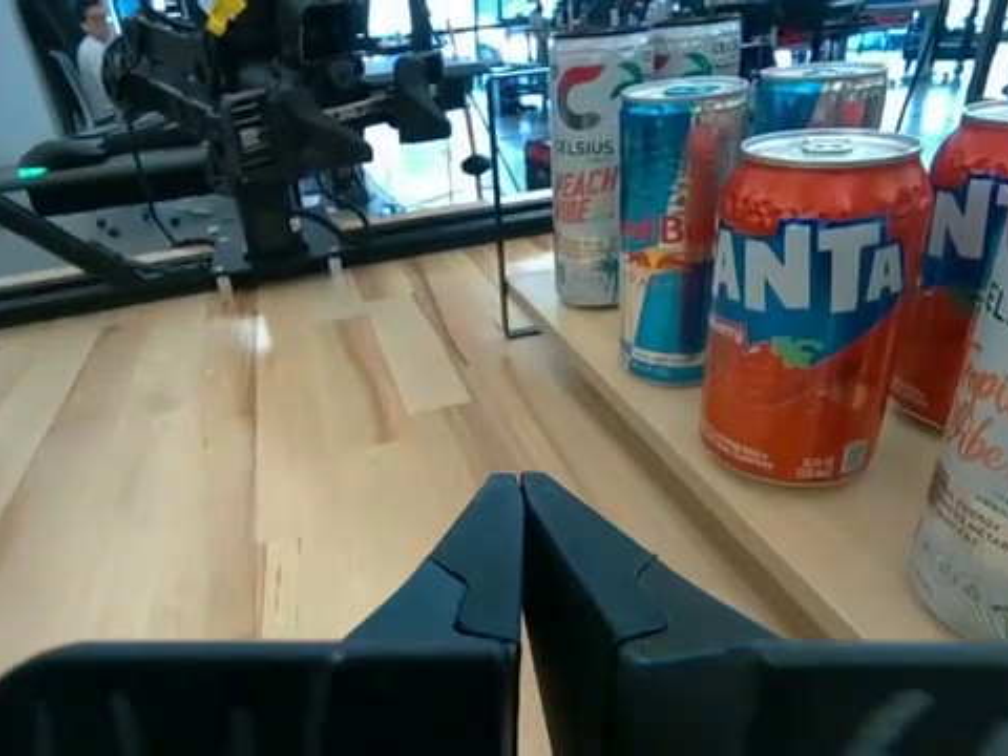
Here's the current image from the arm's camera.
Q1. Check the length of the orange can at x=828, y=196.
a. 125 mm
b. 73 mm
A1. a. 125 mm

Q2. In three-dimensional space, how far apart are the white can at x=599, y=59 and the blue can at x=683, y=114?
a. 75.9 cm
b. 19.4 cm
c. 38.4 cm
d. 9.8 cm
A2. d. 9.8 cm

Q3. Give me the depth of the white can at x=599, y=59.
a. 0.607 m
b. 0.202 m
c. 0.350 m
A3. c. 0.350 m

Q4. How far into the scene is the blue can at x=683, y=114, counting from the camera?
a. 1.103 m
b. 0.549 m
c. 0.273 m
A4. c. 0.273 m

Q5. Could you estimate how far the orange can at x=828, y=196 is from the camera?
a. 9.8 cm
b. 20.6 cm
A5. b. 20.6 cm

